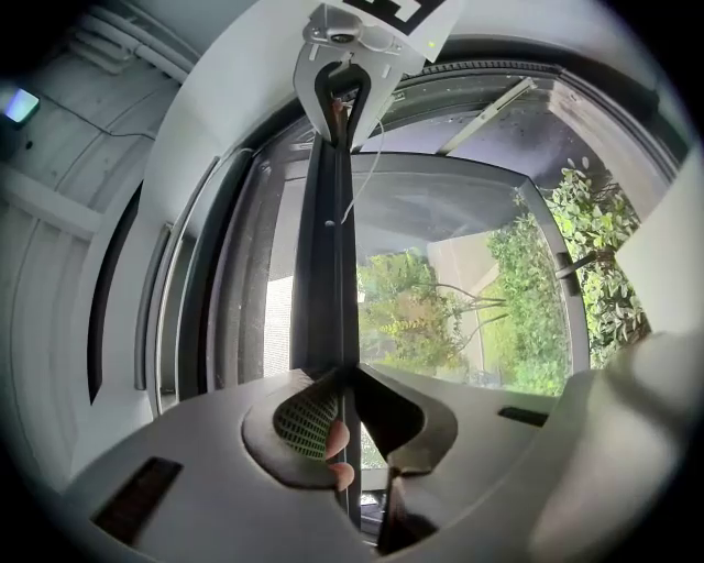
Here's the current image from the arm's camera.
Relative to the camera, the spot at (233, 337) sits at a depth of 0.22 meters.
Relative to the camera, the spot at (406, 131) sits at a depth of 0.31 meters.
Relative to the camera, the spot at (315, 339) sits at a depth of 0.11 meters.
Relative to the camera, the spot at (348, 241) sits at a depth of 0.12 meters.
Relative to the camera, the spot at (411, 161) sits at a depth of 0.35 meters.
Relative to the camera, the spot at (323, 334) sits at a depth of 0.11 meters.
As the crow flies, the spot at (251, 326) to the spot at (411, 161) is 0.51 meters.
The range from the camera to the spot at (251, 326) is 0.25 meters.
